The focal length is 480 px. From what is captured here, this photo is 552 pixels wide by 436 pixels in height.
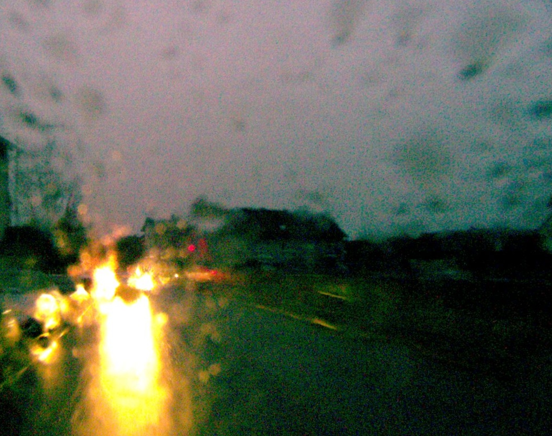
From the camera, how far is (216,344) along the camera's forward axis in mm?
10446

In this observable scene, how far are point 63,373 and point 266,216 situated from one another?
73.9m

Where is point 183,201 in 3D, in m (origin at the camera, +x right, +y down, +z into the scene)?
(-7.36, -1.39, 37.95)

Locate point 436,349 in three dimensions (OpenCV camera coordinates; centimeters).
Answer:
(268, 235, 939)

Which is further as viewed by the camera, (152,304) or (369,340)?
(152,304)

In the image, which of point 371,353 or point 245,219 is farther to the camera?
point 245,219

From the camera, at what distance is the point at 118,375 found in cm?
712

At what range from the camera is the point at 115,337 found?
11.2 meters

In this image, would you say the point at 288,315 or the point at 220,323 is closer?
the point at 220,323

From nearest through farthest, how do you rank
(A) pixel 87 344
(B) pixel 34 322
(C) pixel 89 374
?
(C) pixel 89 374 < (B) pixel 34 322 < (A) pixel 87 344

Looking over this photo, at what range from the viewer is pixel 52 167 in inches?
599

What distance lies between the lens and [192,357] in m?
8.76

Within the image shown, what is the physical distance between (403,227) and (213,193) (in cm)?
1342

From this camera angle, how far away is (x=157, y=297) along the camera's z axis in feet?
86.1

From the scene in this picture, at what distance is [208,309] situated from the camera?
18.7 metres

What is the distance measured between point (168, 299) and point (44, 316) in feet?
50.3

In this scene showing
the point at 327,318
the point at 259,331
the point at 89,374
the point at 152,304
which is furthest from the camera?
the point at 152,304

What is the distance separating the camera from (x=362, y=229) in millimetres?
42466

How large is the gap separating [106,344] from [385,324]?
6.18m

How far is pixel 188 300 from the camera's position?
23639mm

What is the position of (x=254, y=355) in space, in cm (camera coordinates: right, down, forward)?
(-43, 259, 912)

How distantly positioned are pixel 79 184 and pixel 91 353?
848cm

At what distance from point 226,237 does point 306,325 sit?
60163 mm
